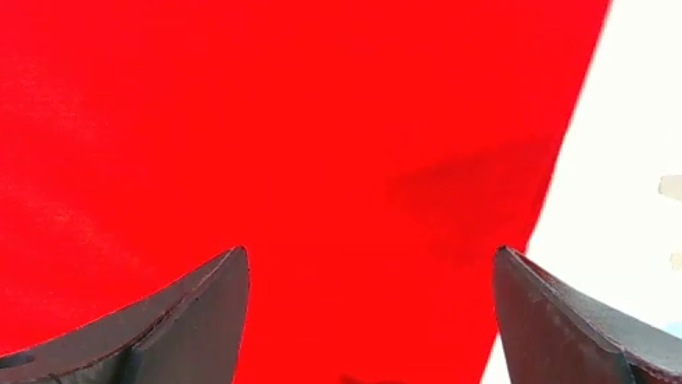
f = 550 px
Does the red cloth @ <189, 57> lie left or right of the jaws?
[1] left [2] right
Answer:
[1]
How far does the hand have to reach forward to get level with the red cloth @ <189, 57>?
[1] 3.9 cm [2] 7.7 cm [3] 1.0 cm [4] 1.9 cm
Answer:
[2]
